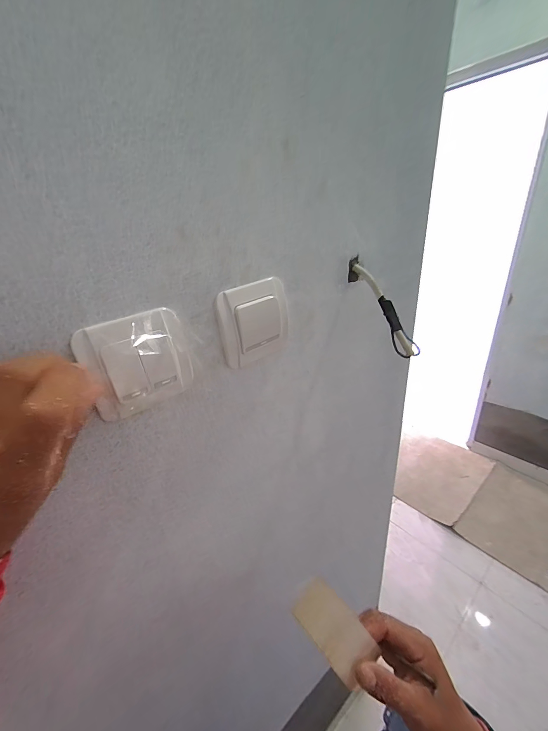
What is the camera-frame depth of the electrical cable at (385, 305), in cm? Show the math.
Edge pixels: (349, 260), (414, 357)
Real size across the line of sight ≈ 14.9 cm
Size in pixels = √((414 − 349)² + (357 − 260)²) = 117 px
Focal length ≈ 310 px
Depth = focal length × real size / size in pixels = 310 × 14.9 / 117 = 39.5 cm
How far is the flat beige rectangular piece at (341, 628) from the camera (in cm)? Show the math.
Edge pixels: (295, 600), (357, 687)
Real size across the line of sight ≈ 10.6 cm
Size in pixels = √((357 − 295)² + (687 − 600)²) = 107 px
Depth = focal length × real size / size in pixels = 310 × 10.6 / 107 = 30.7 cm
